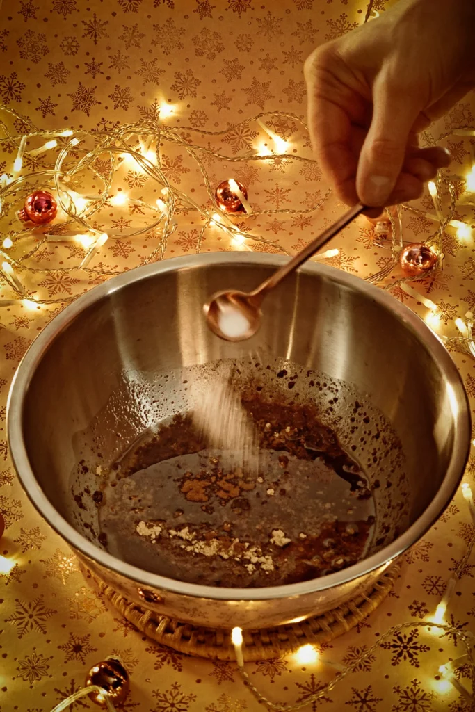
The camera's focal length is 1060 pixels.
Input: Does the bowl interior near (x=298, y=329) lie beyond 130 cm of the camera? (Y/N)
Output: N.
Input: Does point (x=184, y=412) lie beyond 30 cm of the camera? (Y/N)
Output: Y.
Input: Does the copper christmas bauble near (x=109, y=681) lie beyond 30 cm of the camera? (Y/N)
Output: Y.
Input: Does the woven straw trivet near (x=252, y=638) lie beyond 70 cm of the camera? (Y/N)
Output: N.
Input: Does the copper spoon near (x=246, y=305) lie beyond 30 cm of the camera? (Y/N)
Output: Y.
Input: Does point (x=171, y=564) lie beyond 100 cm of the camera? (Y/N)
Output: N.
